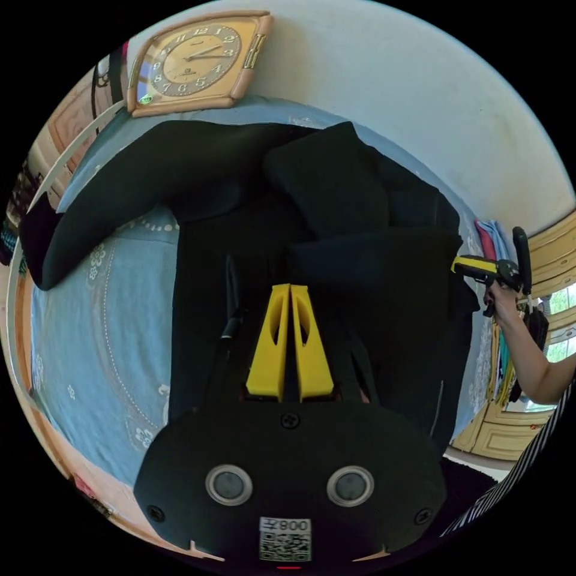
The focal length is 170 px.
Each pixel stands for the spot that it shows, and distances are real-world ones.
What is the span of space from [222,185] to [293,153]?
0.115 metres

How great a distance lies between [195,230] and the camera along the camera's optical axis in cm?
19.6

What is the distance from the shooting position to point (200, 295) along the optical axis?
0.611ft

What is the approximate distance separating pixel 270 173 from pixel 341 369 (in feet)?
0.806

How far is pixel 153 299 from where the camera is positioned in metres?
0.179

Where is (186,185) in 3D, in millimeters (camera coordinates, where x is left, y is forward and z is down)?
(131, 163, -135)

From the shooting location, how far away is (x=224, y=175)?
176mm

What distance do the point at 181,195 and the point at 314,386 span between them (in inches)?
9.77

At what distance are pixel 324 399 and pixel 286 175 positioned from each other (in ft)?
0.798

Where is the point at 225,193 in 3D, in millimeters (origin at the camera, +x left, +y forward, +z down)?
(85, 188, -128)

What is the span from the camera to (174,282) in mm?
186

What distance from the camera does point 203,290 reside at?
187 millimetres

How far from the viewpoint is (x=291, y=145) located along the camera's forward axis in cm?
20.1

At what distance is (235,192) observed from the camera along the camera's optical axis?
0.191 m

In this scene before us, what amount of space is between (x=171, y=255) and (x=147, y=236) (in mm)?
60

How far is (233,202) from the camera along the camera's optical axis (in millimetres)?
198

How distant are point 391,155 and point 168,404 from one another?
0.814 meters

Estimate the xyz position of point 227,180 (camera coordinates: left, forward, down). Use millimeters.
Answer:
(81, 180, -143)
